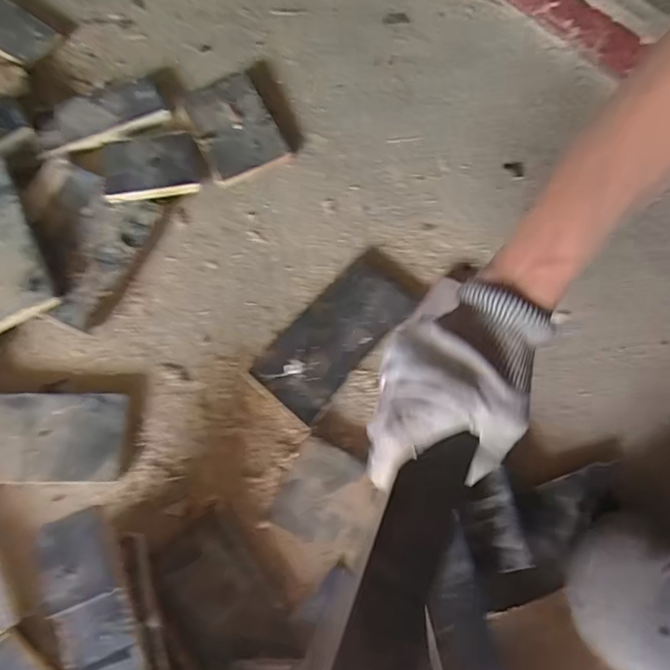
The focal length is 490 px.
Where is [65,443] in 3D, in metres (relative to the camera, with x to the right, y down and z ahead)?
(-0.250, 0.101, 0.454)

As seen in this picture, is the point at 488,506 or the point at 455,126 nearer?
the point at 488,506

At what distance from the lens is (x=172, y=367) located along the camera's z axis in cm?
49.1

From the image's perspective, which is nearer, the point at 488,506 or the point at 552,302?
the point at 552,302

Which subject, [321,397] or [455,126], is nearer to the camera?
[321,397]

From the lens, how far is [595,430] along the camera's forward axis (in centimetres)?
49.3

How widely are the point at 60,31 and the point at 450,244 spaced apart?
21.35 inches

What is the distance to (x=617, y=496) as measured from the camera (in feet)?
1.500

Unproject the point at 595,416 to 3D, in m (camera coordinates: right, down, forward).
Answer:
(0.264, 0.083, 0.495)

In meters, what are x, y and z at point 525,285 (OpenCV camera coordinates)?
(0.131, -0.034, 0.337)

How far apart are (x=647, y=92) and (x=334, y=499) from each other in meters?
0.386

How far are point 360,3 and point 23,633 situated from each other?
77.9cm

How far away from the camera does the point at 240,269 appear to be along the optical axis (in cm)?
53.1

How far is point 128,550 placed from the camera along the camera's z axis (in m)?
0.397

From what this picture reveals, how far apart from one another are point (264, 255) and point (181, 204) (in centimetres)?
10.9

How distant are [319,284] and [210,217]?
0.477 feet

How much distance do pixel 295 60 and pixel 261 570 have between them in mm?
580

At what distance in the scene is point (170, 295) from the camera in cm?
51.8

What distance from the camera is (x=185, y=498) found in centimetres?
45.2

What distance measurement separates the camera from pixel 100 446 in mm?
458

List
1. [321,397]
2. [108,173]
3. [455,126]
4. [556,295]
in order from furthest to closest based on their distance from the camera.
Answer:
[455,126], [108,173], [321,397], [556,295]

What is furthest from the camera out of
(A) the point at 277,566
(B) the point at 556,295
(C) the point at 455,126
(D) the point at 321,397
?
(C) the point at 455,126

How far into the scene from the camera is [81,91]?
0.587 metres
